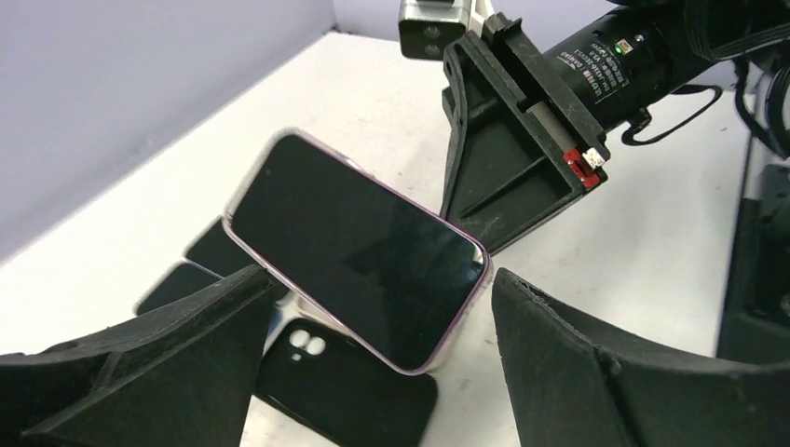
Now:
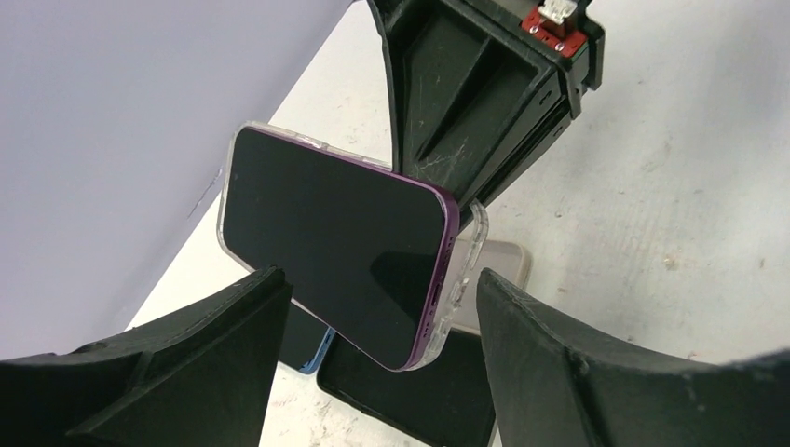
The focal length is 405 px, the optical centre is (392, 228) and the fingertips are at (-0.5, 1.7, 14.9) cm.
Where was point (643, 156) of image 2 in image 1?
[560, 253]
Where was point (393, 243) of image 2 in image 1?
[429, 270]
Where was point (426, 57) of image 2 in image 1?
[485, 146]
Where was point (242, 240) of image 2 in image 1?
[258, 233]
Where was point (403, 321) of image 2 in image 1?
[425, 333]
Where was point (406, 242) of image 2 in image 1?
[442, 272]
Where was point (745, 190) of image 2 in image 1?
[622, 296]
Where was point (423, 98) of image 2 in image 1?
[475, 174]
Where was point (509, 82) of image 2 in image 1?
[538, 186]
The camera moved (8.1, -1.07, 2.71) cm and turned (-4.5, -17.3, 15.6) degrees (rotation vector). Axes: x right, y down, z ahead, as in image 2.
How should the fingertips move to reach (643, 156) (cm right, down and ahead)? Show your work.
In image 1: (560, 253)
Lens distortion: small
Without the rotation = (560, 253) rotated by (4.5, 17.3, -15.6) degrees = (725, 149)
Shift in x = 725 - 643 = 82 px
Pixels from centre = 725 - 392 = 333 px
Depth = (focal length * move right - pixels from centre * move ahead) / shift = (405 * 8.1 - 333 * 2.71) / 82 = (3280.5 - 902.43) / 82 = 2378.07 / 82 = 29.0 cm
Right of the camera ~ 18.2 cm
Down from the camera ~ -5.2 cm
Offset = (right, down, depth) - fingertips = (18.2, -5.2, 29.0) - (-0.5, 1.7, 14.9) = (18.7, -6.9, 14.1) cm
Between the fingers? no
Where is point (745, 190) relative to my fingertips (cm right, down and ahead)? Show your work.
In image 1: (622, 296)
Lens distortion: small
Without the rotation = (622, 296) rotated by (4.5, 17.3, -15.6) degrees = (831, 177)
Shift in x = 831 - 745 = 86 px
Pixels from centre = 831 - 392 = 439 px
Depth = (focal length * move right - pixels from centre * move ahead) / shift = (405 * 8.1 - 439 * 2.71) / 86 = (3280.5 - 1189.69) / 86 = 2090.81 / 86 = 24.3 cm
Right of the camera ~ 21.5 cm
Down from the camera ~ -2.3 cm
Offset = (right, down, depth) - fingertips = (21.5, -2.3, 24.3) - (-0.5, 1.7, 14.9) = (22.0, -4.0, 9.4) cm
Between the fingers? no
